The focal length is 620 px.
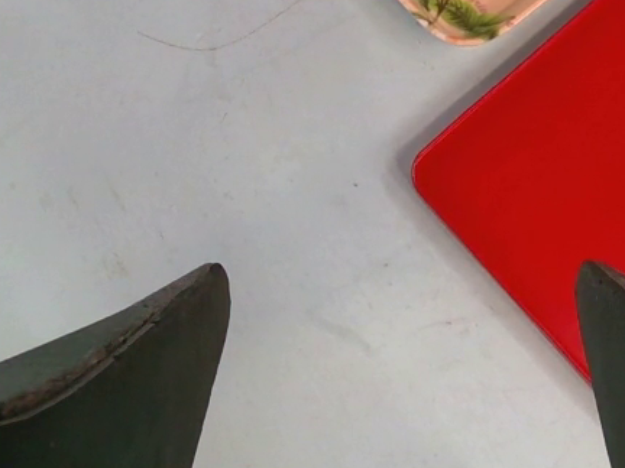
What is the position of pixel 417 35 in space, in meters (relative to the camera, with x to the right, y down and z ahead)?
(0.047, -0.090, 0.272)

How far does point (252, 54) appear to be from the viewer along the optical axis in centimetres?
28.7

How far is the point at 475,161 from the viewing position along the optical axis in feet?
0.861

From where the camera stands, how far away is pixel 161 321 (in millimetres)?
113

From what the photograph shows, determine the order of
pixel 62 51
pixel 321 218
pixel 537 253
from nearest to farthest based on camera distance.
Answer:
1. pixel 537 253
2. pixel 321 218
3. pixel 62 51

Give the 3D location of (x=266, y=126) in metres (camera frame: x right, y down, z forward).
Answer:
(-0.019, -0.048, 0.283)

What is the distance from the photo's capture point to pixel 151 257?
291mm

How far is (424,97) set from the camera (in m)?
0.270

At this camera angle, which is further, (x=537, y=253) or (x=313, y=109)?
(x=313, y=109)

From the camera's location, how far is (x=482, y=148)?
0.860 ft

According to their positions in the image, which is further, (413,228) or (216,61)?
(216,61)

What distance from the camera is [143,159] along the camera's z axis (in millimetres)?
294

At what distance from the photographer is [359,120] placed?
0.904 feet

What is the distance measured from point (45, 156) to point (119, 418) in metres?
0.233

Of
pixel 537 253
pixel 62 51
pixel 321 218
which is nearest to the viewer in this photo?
pixel 537 253

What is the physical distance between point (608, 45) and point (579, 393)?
152 millimetres

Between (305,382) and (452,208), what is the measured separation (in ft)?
0.320

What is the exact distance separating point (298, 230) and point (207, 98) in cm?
7.3

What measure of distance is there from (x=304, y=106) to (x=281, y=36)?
3.4cm

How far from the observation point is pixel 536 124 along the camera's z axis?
0.847ft

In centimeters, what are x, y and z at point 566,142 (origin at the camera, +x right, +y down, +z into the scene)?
(11.0, -4.0, 25.6)

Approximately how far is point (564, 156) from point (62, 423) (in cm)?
22.8

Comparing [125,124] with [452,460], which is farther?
[125,124]
